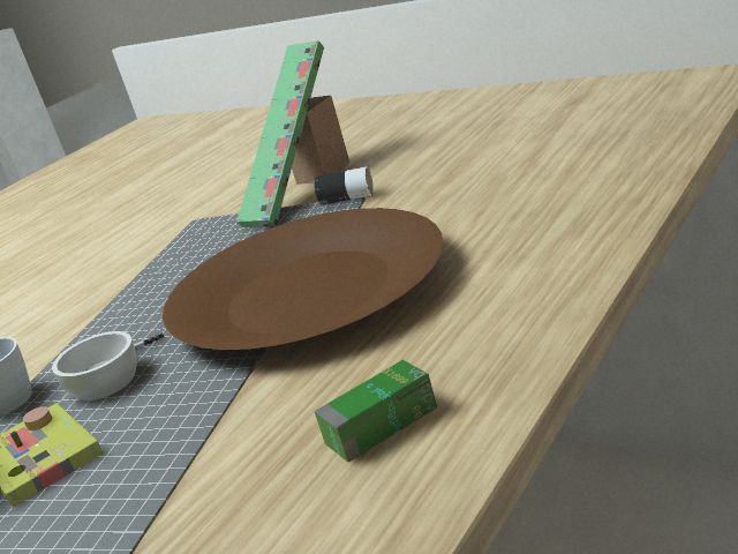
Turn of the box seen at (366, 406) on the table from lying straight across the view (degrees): 33 deg
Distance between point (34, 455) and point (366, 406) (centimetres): 26.8 centimeters
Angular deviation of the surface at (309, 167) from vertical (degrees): 0 deg
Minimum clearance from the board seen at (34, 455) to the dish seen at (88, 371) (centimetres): 1.4 centimeters
